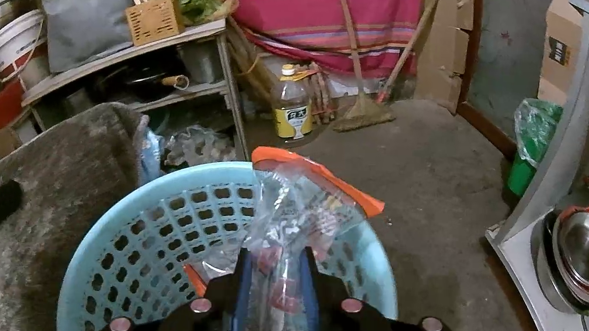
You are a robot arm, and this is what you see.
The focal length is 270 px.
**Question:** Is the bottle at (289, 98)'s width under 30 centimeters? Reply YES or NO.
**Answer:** YES.

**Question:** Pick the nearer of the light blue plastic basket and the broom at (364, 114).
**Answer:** Going with the light blue plastic basket.

